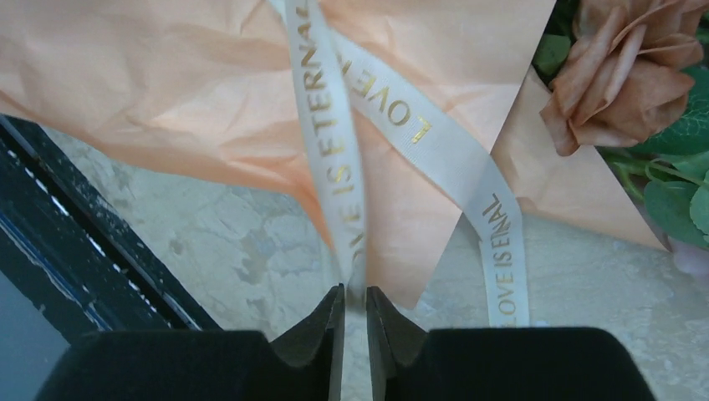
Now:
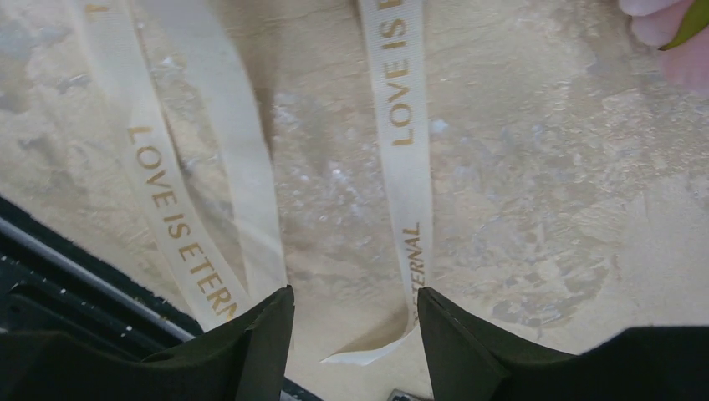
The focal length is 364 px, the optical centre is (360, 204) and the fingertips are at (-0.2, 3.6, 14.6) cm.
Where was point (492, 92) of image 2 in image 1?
[585, 306]
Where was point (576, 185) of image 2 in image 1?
[671, 386]
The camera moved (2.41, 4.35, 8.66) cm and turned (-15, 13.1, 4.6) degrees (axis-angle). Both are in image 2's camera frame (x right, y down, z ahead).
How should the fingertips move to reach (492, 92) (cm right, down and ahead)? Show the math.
Same point in image 1: (585, 306)
Lens distortion: small
Corrected for the turn = (585, 306) rotated by (15, -13.1, -4.6) degrees = (481, 190)
Shift in y = 190 - 92 = 98 px
Pixels from centre = 190 - 204 = -14 px
Depth = (focal length * move down - pixels from centre * move ahead) / shift = (364 * 4.35 - (-14) * 8.66) / 98 = (1583.4 - (-121.24)) / 98 = 1704.64 / 98 = 17.4 cm
Right of the camera = (x - centre x) * depth / focal length = (492 - 360) * 17.4 / 364 = 6.3 cm
Down from the camera = (y - centre y) * depth / focal length = (92 - 204) * 17.4 / 364 = -5.4 cm
Offset = (right, down, depth) - fingertips = (6.3, -5.4, 17.4) - (-0.2, 3.6, 14.6) = (6.5, -9.0, 2.8) cm
If I closed now, would that point be between the fingertips? no
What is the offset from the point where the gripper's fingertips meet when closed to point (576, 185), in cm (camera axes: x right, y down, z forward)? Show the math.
Same point in image 1: (671, 386)
Lens distortion: small
Corrected for the turn = (671, 386) rotated by (15, -13.1, -4.6) degrees = (540, 245)
Shift in y = 245 - 185 = 60 px
Pixels from centre = 245 - 204 = 41 px
Depth = (focal length * move down - pixels from centre * move ahead) / shift = (364 * 4.35 - 41 * 8.66) / 60 = (1583.4 - 355.06) / 60 = 1228.34 / 60 = 20.5 cm
Right of the camera: about 12.3 cm
Down from the camera: about -1.1 cm
Offset = (right, down, depth) - fingertips = (12.3, -1.1, 20.5) - (-0.2, 3.6, 14.6) = (12.5, -4.7, 5.9) cm
If I closed now, would that point be between the fingertips? no
